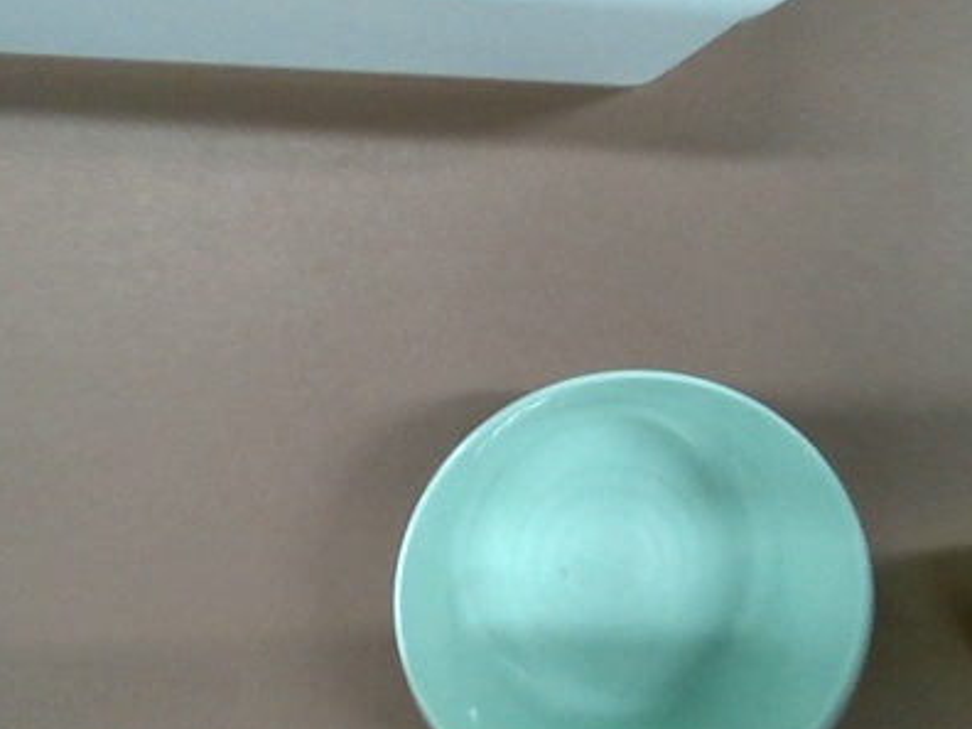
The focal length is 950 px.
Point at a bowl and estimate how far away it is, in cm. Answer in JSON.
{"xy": [632, 570], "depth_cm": 28.5}
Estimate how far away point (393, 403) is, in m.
0.278
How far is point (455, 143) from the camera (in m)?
0.267
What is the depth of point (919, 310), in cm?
27.4
